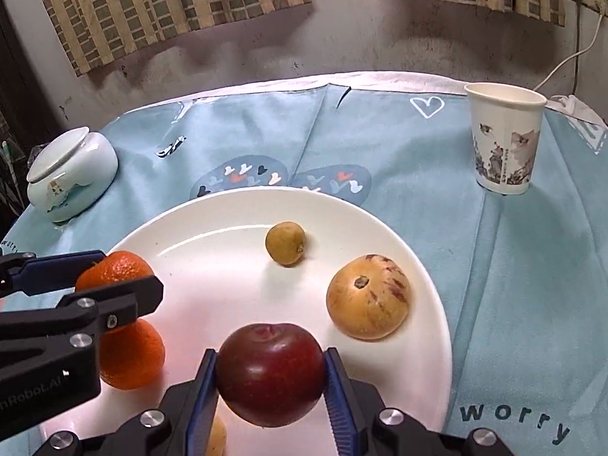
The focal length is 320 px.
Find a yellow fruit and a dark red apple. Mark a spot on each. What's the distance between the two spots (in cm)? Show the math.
Yellow fruit: at (368, 297), depth: about 15.2 cm
Dark red apple: at (271, 382), depth: about 9.6 cm
Difference in the image plane: about 5.3 cm
Depth difference = 15.2 - 9.6 = 5.6 cm
Total distance = sqrt(difference in the image plane^2 + depth difference^2) = sqrt(5.3^2 + 5.6^2) = 7.7 cm
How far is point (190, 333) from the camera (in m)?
0.20
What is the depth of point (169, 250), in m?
0.24
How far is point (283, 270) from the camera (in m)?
0.22
